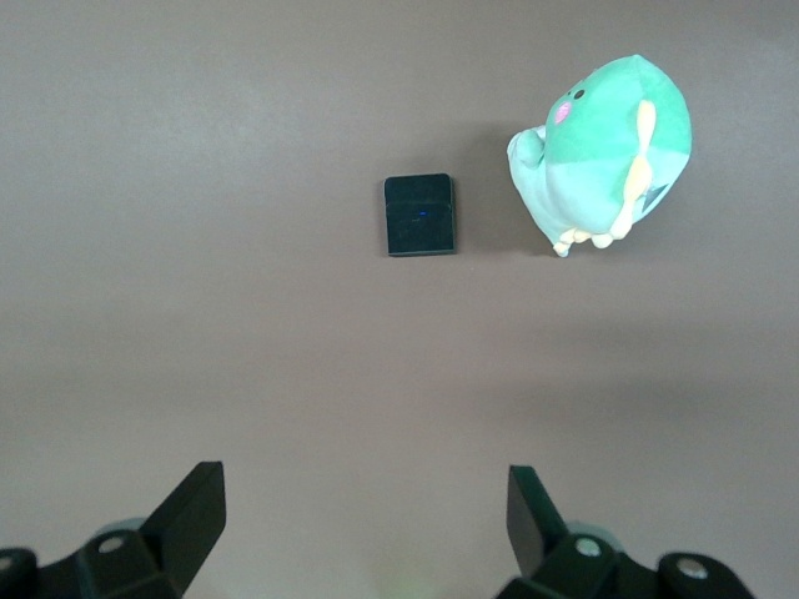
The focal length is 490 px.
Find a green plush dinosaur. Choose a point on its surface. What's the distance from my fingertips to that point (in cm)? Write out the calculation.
Where the fingertips would meet: pixel (370, 477), depth: about 16.4 cm
Green plush dinosaur: pixel (592, 171), depth: about 35.1 cm
Forward = object depth - fingertip depth = 35.1 - 16.4 = 18.7 cm
Right of the fingertips: about 14.9 cm
Down from the fingertips: about -15.5 cm
Total distance = sqrt(forward^2 + right^2 + down^2) = sqrt(18.7^2 + 14.9^2 + (-15.5)^2) = 28.5 cm
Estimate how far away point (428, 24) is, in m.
0.49
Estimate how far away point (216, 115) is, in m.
0.52
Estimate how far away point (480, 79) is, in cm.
49.7
